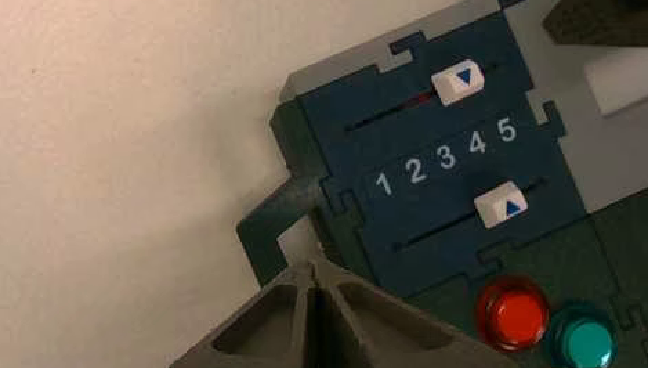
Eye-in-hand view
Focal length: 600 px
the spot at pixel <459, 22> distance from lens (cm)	26.8
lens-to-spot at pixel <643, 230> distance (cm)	28.1
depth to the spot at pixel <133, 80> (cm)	33.4
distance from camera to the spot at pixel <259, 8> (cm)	34.3
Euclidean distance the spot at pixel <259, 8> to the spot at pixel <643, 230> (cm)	22.7
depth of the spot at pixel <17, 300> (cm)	32.6
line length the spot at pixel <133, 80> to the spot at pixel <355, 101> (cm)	14.4
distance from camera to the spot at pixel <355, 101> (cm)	26.2
